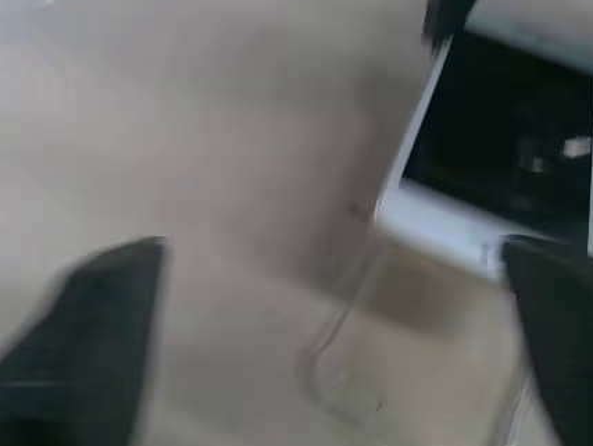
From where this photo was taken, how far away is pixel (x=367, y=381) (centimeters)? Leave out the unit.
15.7
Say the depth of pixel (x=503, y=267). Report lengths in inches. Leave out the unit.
4.3
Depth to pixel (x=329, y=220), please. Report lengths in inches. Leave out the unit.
7.6
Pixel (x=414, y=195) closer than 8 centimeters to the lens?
nope
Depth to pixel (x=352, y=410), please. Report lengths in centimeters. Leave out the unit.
15.1
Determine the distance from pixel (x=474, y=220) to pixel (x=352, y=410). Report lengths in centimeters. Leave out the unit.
6.3
